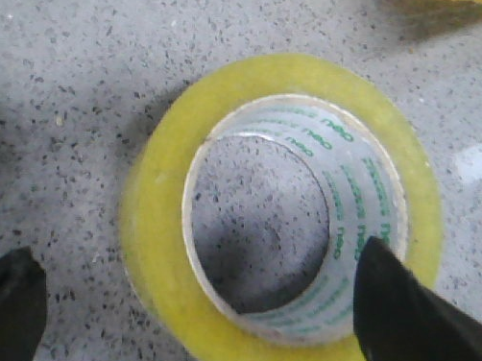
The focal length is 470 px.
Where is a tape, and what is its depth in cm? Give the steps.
Pixel: (297, 101)
Edge pixels: (187, 348), (379, 92)
Size in the image = √((379 − 187)² + (348 − 92)²) = 320 px
Real size ≈ 11.1 cm
Distance = focal length × real size / size in the image = 470 × 11.1 / 320 = 16.3 cm
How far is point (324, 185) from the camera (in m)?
0.209
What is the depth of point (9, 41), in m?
0.183
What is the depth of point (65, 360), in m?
0.173
